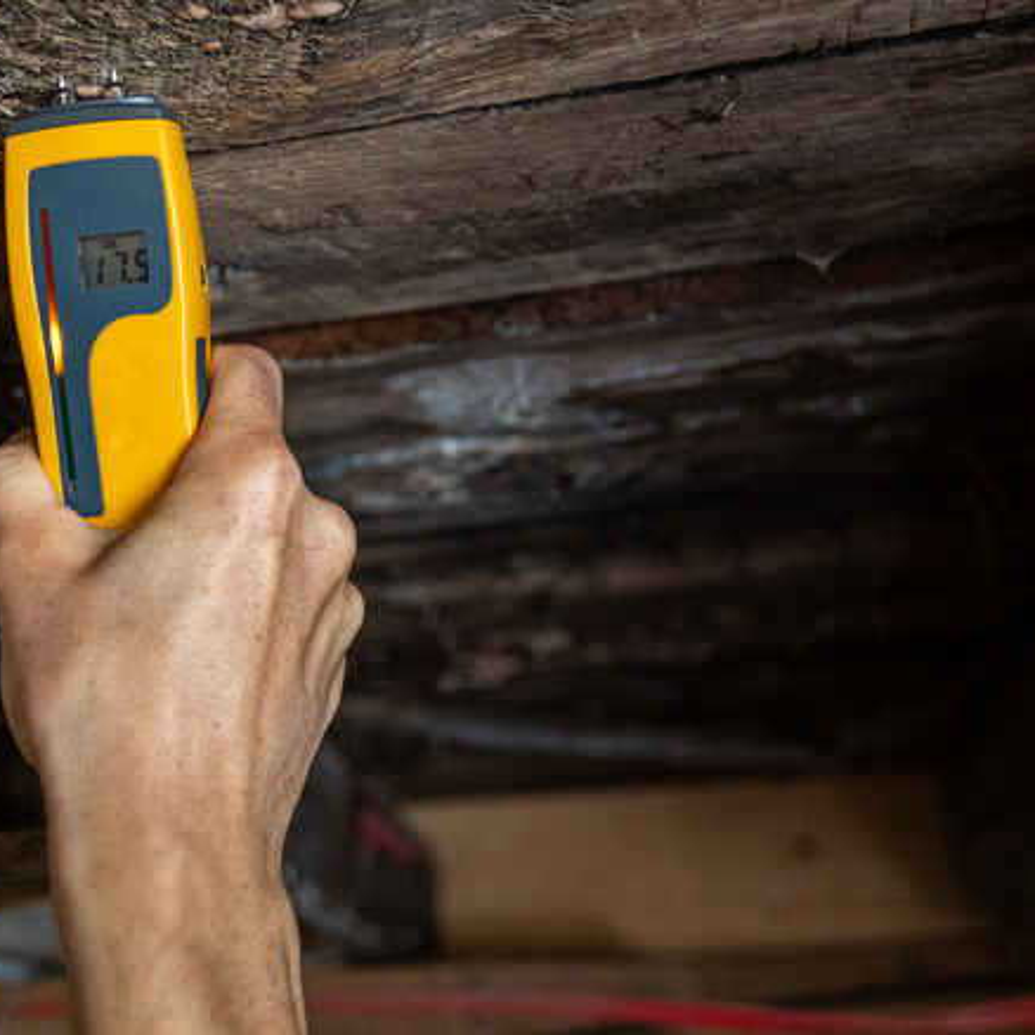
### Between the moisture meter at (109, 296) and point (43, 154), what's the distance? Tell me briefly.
About 4 cm apart.

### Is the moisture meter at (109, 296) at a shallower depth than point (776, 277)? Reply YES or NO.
YES

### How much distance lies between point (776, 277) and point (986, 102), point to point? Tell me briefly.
Close to 9 cm.

